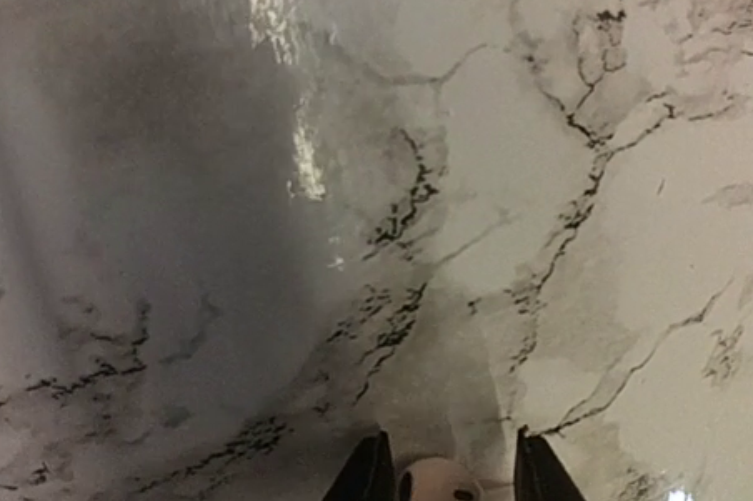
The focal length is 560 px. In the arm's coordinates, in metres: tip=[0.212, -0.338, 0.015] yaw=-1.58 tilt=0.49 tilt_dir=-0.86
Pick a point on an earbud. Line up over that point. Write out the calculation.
Earbud: at (440, 495)
Going straight down, the gripper lands at: (439, 442)
Offset right in the image ~ -0.002 m
Offset up in the image ~ -0.008 m
Image right, in the arm's axes = (cos(yaw), sin(yaw)) = (cos(-1.58), sin(-1.58)) = (-0.009, -1.000)
Image up, in the arm's axes = (-sin(yaw), cos(yaw)) = (1.000, -0.009)
Move = offset right * image right + offset up * image up = -0.002 * (-0.009, -1.000) + (-0.008) * (1.000, -0.009) = (-0.008, 0.002) m
Target = tip + move = (0.212, -0.338) + (-0.008, 0.002) = (0.204, -0.336) m
Length of the move = sqrt((-0.008)**2 + 0.002**2) = 0.008 m
Lined up to begin with (within 0.02 m)? 0.008 < 0.02, so yes
